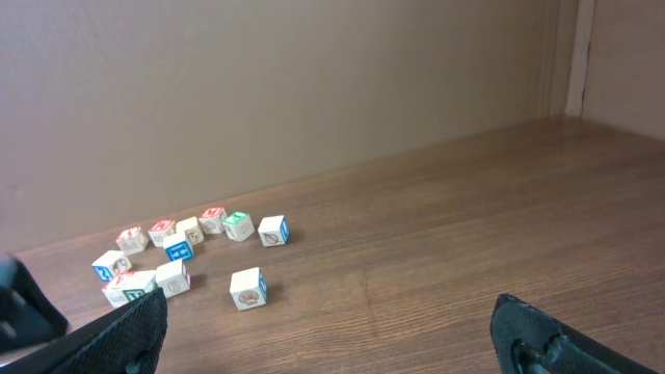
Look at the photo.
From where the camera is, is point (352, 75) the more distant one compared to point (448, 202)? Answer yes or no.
Yes
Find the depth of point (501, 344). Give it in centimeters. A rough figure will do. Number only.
9
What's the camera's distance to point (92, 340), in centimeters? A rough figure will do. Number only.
7
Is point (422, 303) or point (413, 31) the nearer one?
point (422, 303)
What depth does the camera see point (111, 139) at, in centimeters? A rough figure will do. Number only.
56
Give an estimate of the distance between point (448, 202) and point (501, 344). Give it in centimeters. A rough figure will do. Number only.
39
